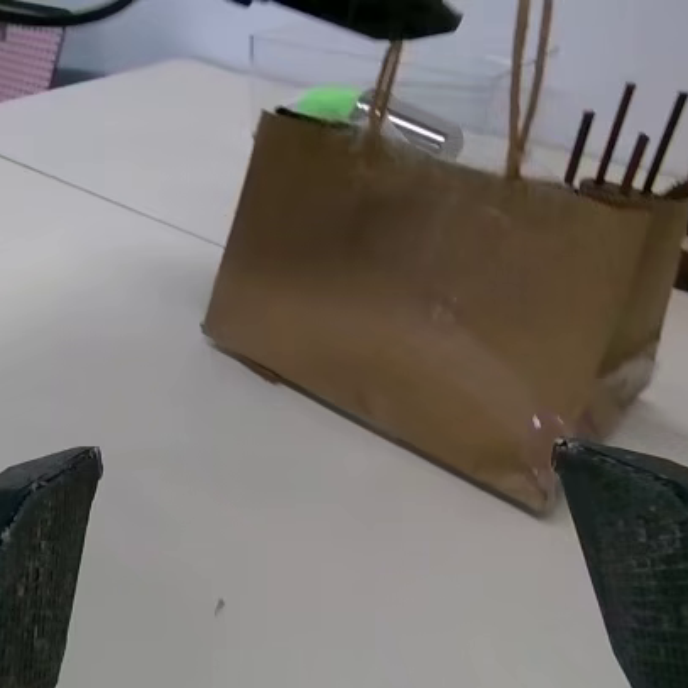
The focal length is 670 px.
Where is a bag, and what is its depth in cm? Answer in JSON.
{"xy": [472, 311], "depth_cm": 27.7}
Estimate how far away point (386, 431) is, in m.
0.312
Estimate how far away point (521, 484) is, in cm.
27.8
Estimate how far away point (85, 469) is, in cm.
9.6
